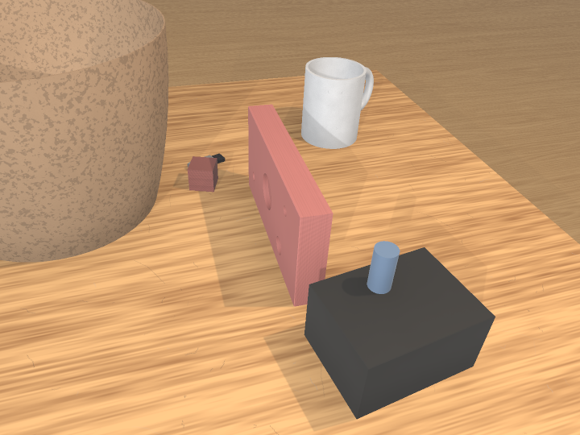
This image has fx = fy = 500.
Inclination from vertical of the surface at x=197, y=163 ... 90°
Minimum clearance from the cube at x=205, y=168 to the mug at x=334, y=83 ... 0.129 metres
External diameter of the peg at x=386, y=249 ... 0.016 metres
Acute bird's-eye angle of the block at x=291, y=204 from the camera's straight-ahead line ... 17°
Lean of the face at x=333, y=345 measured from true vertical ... 0°
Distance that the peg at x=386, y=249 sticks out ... 0.033 metres
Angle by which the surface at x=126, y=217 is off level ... 75°
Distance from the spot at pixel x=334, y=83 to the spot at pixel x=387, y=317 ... 0.306 metres
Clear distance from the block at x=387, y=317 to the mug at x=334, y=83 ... 0.238 metres
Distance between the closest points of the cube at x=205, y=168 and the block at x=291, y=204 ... 0.034 metres
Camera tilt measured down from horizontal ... 38°
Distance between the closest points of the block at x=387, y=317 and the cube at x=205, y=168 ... 0.200 metres
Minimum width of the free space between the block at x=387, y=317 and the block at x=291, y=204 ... 0.024 metres
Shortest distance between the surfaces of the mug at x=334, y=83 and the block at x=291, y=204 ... 0.095 metres
